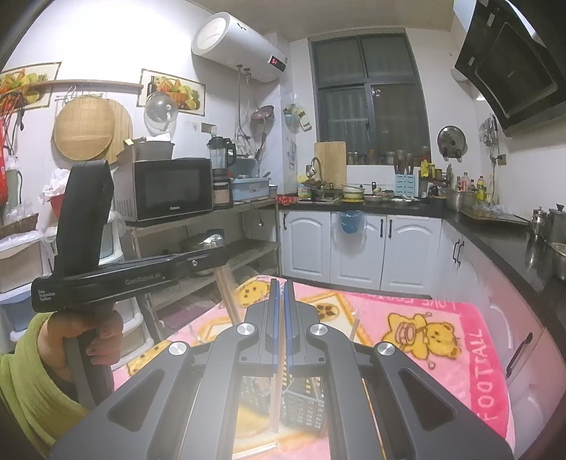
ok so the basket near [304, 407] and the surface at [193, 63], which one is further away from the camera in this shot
The surface at [193, 63].
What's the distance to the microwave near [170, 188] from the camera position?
The camera is 87.0 cm from the microwave near [170, 188].
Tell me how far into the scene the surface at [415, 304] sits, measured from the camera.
Close to 53.6 cm.
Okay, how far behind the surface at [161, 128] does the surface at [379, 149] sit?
by 74.3 cm
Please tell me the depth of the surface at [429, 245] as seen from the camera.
Around 123.6 cm.
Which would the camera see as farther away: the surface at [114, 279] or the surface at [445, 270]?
Probably the surface at [445, 270].
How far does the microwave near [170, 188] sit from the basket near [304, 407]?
Approximately 94.3 cm.
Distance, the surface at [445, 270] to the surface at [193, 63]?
About 228.1 cm apart.
